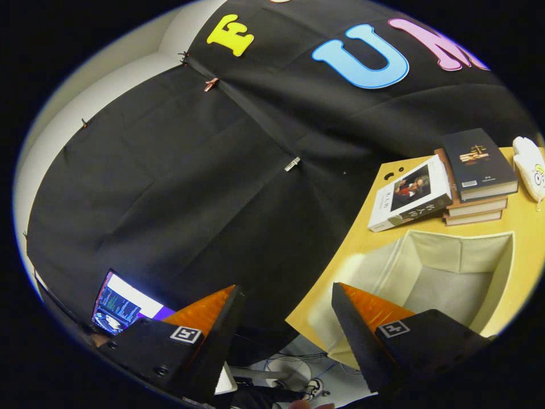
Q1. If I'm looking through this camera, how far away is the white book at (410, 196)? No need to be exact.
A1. 16in

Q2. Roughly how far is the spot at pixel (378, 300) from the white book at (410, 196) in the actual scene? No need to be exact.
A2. 17in

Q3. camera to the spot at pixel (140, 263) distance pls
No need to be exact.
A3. 28in

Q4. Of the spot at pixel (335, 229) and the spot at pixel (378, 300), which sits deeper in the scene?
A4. the spot at pixel (335, 229)

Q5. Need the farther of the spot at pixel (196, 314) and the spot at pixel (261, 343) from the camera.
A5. the spot at pixel (261, 343)

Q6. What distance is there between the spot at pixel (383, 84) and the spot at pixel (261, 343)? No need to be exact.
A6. 64in

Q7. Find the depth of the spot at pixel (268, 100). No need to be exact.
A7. 33in

